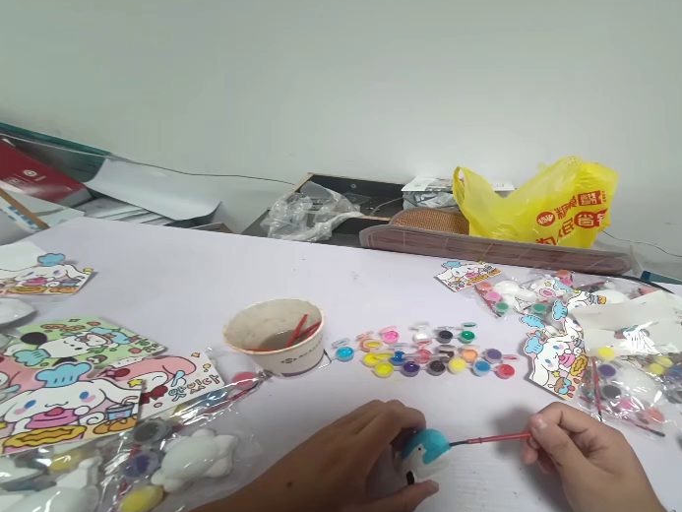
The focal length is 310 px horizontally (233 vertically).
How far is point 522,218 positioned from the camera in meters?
0.508

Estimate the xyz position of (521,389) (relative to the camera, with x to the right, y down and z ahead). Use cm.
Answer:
(17.1, 17.5, 25.4)

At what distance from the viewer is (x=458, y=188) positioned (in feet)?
2.042

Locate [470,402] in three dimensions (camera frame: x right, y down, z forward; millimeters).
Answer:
(116, 182, 255)

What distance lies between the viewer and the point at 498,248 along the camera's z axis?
1.366 feet

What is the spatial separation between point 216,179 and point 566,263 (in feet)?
3.766

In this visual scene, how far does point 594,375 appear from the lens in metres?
0.235

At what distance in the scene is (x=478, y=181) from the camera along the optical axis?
56.5cm

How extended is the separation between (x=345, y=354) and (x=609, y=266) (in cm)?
42.8

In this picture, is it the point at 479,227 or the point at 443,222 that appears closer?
the point at 479,227

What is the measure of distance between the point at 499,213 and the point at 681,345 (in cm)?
38.3

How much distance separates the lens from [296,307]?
0.309 metres

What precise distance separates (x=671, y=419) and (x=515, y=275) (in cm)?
28.1

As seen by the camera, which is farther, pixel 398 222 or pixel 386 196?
pixel 386 196

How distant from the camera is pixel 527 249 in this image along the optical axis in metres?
0.391

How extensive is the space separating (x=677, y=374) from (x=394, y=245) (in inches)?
16.47

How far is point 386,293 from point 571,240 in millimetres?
438

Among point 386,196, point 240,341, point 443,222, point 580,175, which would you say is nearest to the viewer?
point 240,341

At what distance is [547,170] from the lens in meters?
0.501

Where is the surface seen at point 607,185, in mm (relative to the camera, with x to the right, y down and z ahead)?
(467, -178, 459)

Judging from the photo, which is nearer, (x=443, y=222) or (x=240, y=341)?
(x=240, y=341)

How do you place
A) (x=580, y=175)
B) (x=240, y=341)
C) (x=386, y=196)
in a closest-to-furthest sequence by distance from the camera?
(x=240, y=341)
(x=580, y=175)
(x=386, y=196)

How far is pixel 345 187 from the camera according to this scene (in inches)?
38.27
